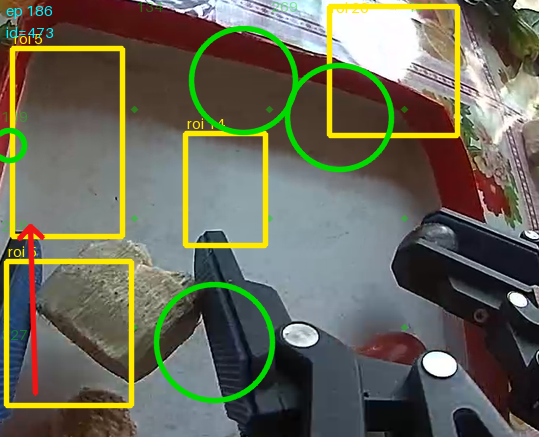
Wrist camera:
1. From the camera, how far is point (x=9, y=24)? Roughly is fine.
162 millimeters
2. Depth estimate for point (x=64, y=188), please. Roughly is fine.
147 millimeters
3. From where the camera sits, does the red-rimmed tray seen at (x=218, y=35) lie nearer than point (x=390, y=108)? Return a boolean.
True
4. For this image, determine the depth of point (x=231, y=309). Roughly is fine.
96 millimeters
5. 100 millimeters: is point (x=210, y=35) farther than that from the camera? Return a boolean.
True
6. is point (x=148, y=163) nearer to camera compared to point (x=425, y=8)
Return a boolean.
True
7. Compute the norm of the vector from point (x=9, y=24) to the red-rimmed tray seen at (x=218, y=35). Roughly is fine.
88 millimeters
